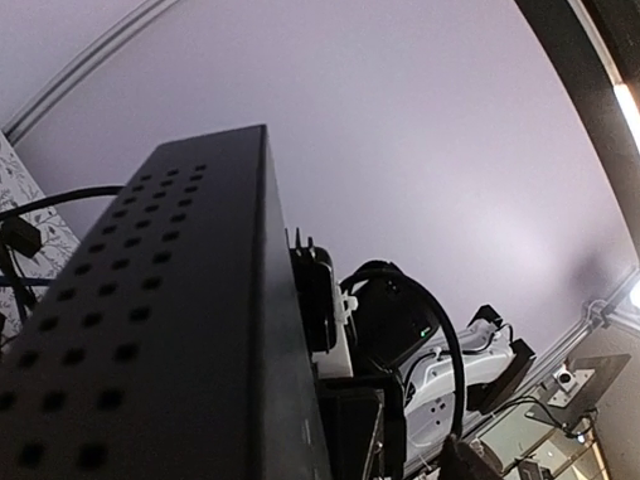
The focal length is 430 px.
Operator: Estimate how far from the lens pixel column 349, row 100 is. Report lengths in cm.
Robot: I'd estimate 72 centimeters.
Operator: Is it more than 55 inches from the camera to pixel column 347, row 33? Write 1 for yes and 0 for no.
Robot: 0
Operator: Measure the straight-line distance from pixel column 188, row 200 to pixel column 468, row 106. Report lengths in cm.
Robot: 81 centimeters
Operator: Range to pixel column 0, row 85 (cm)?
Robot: Somewhere near 48 centimeters.
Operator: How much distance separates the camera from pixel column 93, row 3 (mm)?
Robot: 490 millimeters.
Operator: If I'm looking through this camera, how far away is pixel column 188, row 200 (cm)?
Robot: The depth is 6 centimeters.
